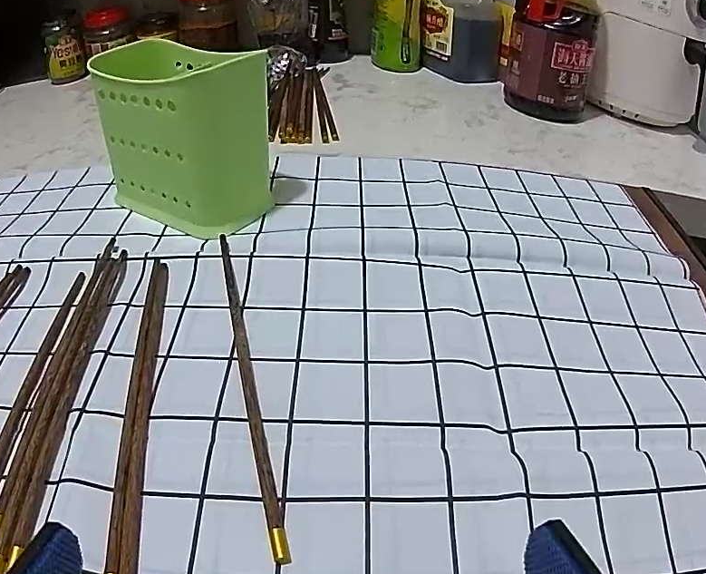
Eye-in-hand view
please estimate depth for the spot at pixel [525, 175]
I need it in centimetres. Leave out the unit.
54.2
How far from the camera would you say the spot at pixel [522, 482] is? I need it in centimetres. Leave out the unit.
25.9
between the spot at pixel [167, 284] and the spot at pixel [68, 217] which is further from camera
spot at pixel [68, 217]
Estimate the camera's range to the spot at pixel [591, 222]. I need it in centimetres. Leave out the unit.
47.6
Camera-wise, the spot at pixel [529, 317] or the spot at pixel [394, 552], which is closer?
spot at pixel [394, 552]
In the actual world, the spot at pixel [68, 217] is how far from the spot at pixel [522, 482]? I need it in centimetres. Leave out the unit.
42.2
